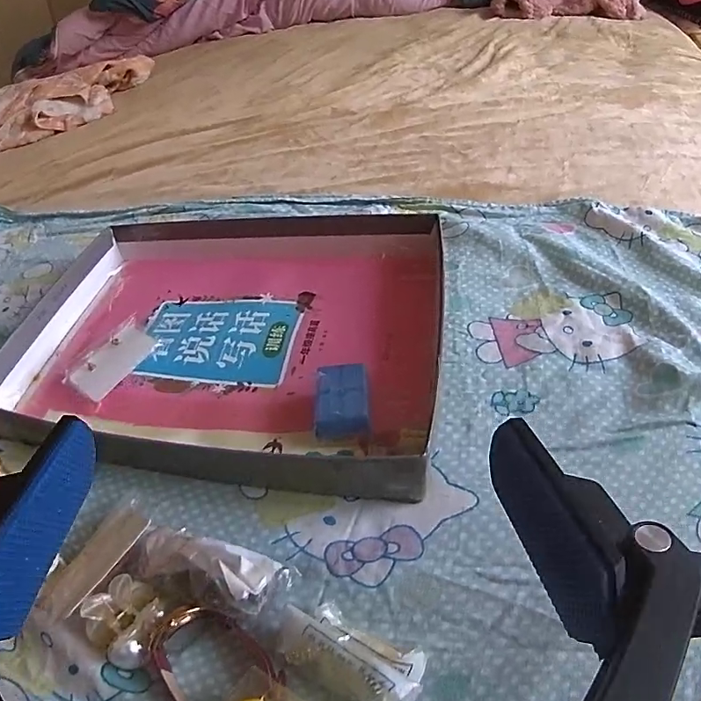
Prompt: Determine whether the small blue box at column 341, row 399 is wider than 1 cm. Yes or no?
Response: yes

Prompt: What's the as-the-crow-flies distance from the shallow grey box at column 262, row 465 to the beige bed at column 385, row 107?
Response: 60.5 cm

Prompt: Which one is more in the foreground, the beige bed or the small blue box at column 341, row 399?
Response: the small blue box

